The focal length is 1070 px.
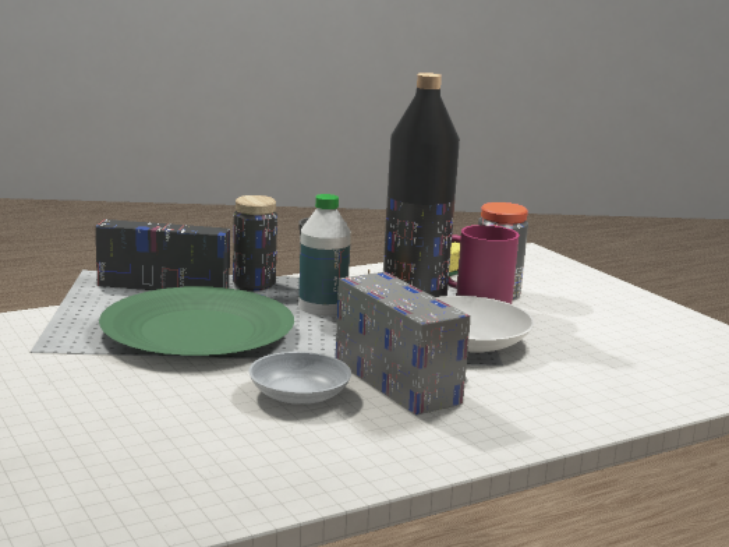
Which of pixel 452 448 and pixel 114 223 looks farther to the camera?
pixel 114 223

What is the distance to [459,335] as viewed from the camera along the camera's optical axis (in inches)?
44.13

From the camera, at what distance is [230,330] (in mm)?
1317

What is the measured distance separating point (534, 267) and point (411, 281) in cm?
33.6

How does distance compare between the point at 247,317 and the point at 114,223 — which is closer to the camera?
the point at 247,317

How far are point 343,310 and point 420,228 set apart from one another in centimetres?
19.5

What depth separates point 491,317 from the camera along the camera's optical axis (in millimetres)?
1377

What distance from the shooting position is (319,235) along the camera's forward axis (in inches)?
53.69

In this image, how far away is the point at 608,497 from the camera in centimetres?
240.0

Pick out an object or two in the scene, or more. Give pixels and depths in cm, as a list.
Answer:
- mug [487,263]: 138.5 cm
- bottle [324,257]: 137.0 cm
- jar [254,243]: 144.6 cm
- bowl [300,377]: 119.0 cm

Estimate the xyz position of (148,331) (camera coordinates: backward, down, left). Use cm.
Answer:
(-129.9, 7.1, 26.4)

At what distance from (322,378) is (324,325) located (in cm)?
18.0

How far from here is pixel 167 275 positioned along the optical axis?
144.4 cm

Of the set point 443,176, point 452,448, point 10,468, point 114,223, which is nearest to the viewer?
point 10,468

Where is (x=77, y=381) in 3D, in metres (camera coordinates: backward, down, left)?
(-1.162, 0.119, 0.315)

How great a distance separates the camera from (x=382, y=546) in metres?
2.160

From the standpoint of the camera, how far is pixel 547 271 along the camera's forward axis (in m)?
1.630

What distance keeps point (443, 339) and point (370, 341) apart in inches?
4.01
